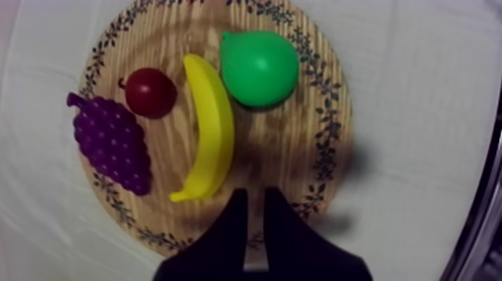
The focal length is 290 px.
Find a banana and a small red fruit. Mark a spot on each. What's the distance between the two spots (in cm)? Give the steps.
Banana: pixel (215, 116), depth ≈ 26.4 cm
Small red fruit: pixel (150, 88), depth ≈ 26.7 cm
Offset in the image plane ≈ 7.2 cm
Depth offset = 26.7 − 26.4 = 0.3 cm
Total distance = √(offset in the image plane² + depth offset²) = √(7.2² + 0.3²) = 7.2 cm
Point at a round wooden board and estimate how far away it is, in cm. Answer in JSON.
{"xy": [293, 136], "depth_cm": 29.2}
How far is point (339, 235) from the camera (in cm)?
29.8
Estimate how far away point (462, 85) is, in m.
0.26
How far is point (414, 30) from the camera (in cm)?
26.3
